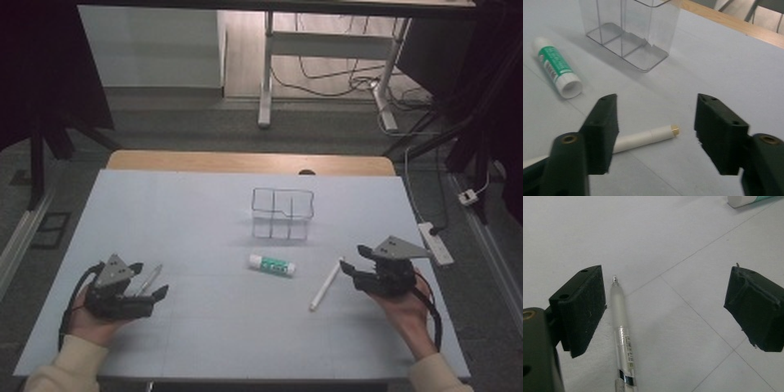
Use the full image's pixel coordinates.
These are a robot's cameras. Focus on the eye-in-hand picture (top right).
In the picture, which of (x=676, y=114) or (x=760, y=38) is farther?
(x=760, y=38)

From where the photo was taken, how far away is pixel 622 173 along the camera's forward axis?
0.498ft

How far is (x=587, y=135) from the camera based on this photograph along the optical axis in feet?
0.22

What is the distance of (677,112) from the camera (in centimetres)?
20.1

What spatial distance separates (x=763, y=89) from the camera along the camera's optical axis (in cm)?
24.3

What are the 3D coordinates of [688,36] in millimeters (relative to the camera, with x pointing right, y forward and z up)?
(58, 301, 102)

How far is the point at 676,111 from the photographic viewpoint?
202mm

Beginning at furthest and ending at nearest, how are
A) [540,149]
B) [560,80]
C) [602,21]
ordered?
1. [602,21]
2. [560,80]
3. [540,149]

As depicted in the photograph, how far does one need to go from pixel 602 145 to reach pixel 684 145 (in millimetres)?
122

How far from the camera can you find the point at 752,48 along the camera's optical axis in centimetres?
30.1

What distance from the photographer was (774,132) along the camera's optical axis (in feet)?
0.66

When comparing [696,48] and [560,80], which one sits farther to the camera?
[696,48]

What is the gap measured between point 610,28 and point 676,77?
107mm

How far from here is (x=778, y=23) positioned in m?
1.75

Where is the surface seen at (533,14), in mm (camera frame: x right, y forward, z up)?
(-213, 297, 149)

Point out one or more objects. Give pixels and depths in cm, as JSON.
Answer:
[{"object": "white pen", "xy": [631, 141], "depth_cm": 16.1}]

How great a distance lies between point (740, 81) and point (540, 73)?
0.855ft

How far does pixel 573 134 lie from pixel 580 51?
0.21 metres
